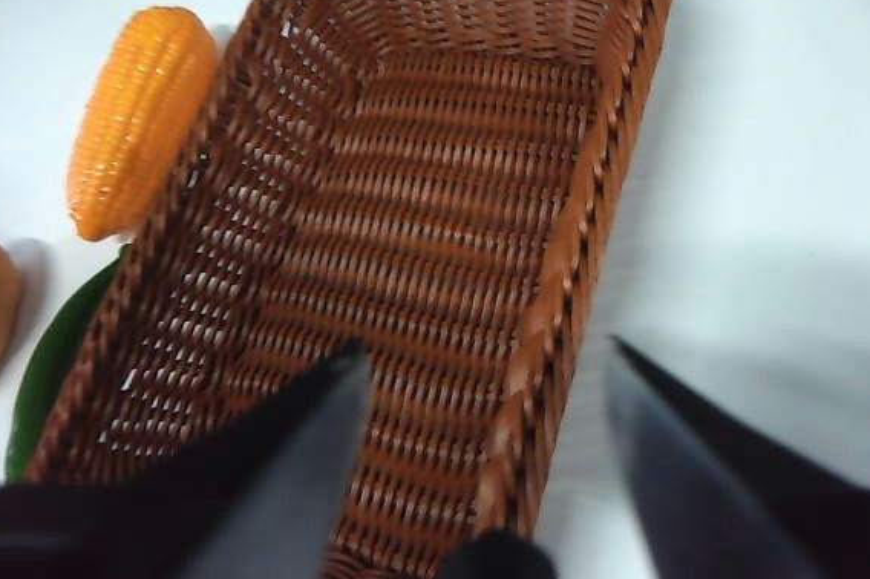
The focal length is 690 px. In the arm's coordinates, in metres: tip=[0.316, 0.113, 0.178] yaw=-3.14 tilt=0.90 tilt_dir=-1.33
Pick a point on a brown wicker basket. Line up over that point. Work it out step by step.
Brown wicker basket: pixel (399, 176)
Spot straight below the gripper: (596, 476)
Error right in the picture ≈ -0.084 m
Error up in the picture ≈ 0.137 m
Picture right, in the arm's axes = (cos(yaw), sin(yaw)) = (cos(-3.14), sin(-3.14)) = (-1.000, -0.002)
Picture up, in the arm's axes = (-sin(yaw), cos(yaw)) = (0.002, -1.000)
Move = error right × picture right + error up × picture up = -0.084 × (-1.000, -0.002) + 0.137 × (0.002, -1.000) = (0.084, -0.137) m
New position = tip + move = (0.316, 0.113) + (0.084, -0.137) = (0.400, -0.024) m
Length of the move = √(0.084² + (-0.137)²) = 0.161 m
Already lined up (within 0.02 m)? 0.161 ≥ 0.02, so no
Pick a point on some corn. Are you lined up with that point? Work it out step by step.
Corn: pixel (156, 77)
Spot straight below the gripper: (596, 476)
Error right in the picture ≈ -0.206 m
Error up in the picture ≈ 0.192 m
Picture right, in the arm's axes = (cos(yaw), sin(yaw)) = (cos(-3.14), sin(-3.14)) = (-1.000, -0.002)
Picture up, in the arm's axes = (-sin(yaw), cos(yaw)) = (0.002, -1.000)
Move = error right × picture right + error up × picture up = -0.206 × (-1.000, -0.002) + 0.192 × (0.002, -1.000) = (0.206, -0.192) m
New position = tip + move = (0.316, 0.113) + (0.206, -0.192) = (0.522, -0.079) m
Length of the move = √(0.206² + (-0.192)²) = 0.282 m
Lined up (within 0.02 m)? 0.282 ≥ 0.02, so no
